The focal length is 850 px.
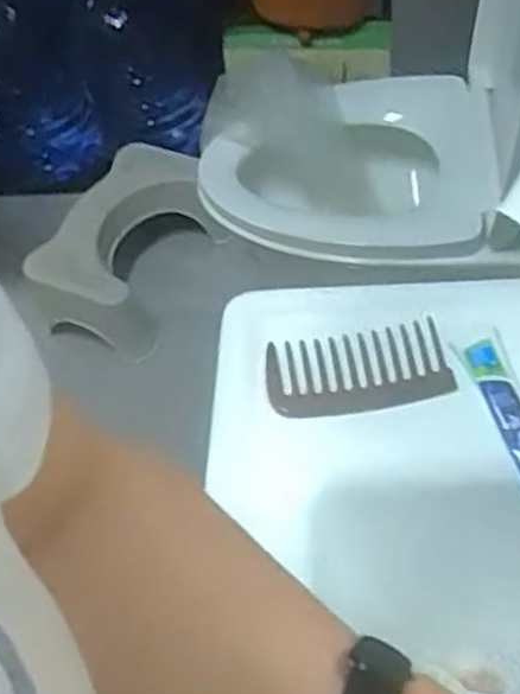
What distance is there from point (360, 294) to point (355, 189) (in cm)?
83.4

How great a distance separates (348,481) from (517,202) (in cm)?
20.9

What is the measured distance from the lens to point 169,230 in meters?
1.831

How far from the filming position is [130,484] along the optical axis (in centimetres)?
29.7

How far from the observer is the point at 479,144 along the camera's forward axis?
4.507 feet

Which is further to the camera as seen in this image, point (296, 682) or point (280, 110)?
point (280, 110)

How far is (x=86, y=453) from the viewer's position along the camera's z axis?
29.2 centimetres

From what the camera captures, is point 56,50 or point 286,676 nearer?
point 286,676

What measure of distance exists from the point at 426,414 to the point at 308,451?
3.14 inches

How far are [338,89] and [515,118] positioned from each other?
0.295m

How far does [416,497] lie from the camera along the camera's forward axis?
1.694 feet

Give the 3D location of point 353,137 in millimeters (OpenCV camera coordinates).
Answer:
(158, -353, 1420)

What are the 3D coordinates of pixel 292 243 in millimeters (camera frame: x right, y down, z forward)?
(51, -154, 1267)

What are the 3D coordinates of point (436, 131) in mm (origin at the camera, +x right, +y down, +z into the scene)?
(295, -360, 1394)

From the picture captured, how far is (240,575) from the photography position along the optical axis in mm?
307

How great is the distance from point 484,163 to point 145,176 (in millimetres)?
754

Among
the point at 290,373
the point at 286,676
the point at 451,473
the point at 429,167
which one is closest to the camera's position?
the point at 286,676

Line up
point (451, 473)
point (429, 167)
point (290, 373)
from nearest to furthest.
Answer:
point (451, 473)
point (290, 373)
point (429, 167)

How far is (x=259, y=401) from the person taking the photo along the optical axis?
56.0cm

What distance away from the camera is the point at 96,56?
1.812 m

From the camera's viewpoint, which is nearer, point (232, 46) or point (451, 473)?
point (451, 473)

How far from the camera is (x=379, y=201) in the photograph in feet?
4.626

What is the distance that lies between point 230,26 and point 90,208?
48.9 cm
